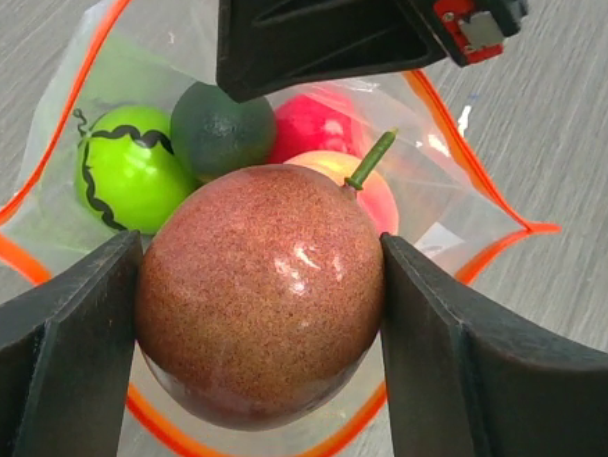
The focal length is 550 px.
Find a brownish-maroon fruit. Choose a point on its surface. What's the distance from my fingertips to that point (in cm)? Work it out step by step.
Where the fingertips would meet: at (254, 246), depth ~ 14.9 cm
Brownish-maroon fruit: at (260, 299), depth ~ 11.4 cm
Forward = object depth - fingertip depth = 11.4 - 14.9 = -3.5 cm
Right of the fingertips ~ 0.2 cm
Down from the fingertips ~ 0.7 cm
Distance = sqrt(forward**2 + right**2 + down**2) = sqrt((-3.5)**2 + 0.2**2 + 0.7**2) = 3.6 cm
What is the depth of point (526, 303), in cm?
35.3
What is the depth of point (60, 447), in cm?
8.8
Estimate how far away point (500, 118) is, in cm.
41.5
